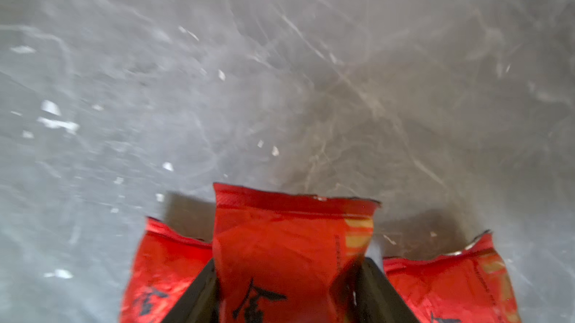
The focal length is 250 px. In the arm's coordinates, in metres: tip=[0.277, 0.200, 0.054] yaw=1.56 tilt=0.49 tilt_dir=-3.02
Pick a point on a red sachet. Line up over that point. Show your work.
Red sachet: at (300, 302)
Going straight down, the gripper lands at: (288, 270)
Gap right in the picture ≈ 0.005 m
Gap up in the picture ≈ -0.001 m
Picture right, in the arm's axes = (cos(yaw), sin(yaw)) = (cos(1.56), sin(1.56)) = (0.011, 1.000)
Picture up, in the arm's axes = (-sin(yaw), cos(yaw)) = (-1.000, 0.011)
Move = gap right × picture right + gap up × picture up = 0.005 × (0.011, 1.000) + (-0.001) × (-1.000, 0.011) = (0.001, 0.005) m
Goal = tip + move = (0.277, 0.200) + (0.001, 0.005) = (0.278, 0.205) m
Distance to move = √(0.001² + 0.005²) = 0.005 m
Already lined up (within 0.02 m)? 0.005 < 0.02, so yes
